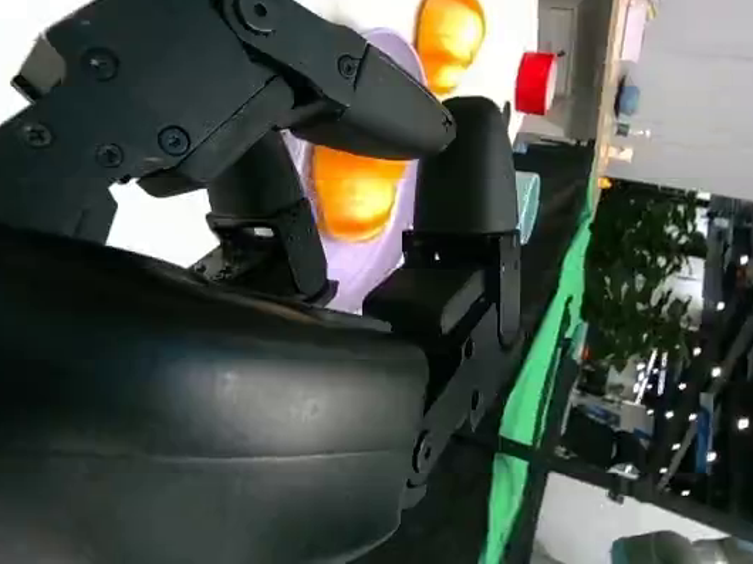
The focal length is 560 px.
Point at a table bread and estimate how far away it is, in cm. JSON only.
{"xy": [451, 23], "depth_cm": 46.0}
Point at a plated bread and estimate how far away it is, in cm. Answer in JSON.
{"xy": [355, 186], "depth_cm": 35.2}
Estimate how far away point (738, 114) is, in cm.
237.6
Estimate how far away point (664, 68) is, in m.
2.357
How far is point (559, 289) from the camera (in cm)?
110.6
